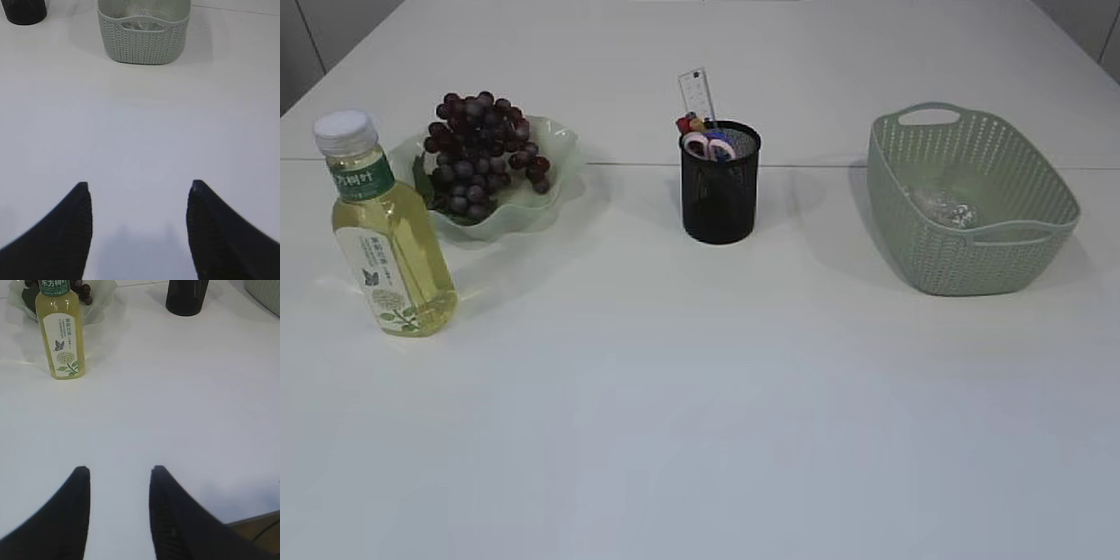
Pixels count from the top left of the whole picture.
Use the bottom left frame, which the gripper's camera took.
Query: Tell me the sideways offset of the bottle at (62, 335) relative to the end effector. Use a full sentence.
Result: The side offset from the fingertips to the bottle at (62, 335) works out to 81 millimeters to the left.
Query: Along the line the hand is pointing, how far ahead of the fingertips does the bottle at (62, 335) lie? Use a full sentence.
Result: The forward offset of the bottle at (62, 335) from the gripper's fingertips along the tool axis is 332 millimeters.
